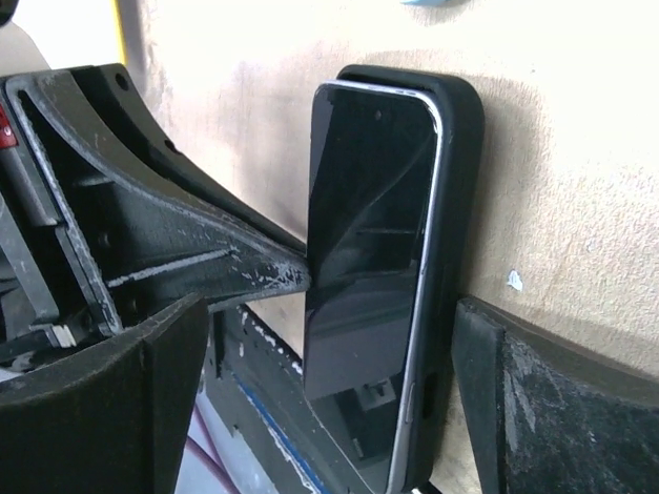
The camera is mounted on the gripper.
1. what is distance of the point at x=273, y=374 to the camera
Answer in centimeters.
Its depth is about 28.8 centimeters.
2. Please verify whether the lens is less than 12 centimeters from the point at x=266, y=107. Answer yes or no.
No
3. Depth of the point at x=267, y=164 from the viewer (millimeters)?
252 millimeters.
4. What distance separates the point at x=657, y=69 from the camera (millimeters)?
I'd estimate 93 millimeters.
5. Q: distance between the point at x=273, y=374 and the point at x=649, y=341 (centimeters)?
Approximately 22.3 centimeters.
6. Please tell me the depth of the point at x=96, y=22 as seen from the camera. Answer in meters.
That's 0.415 meters.
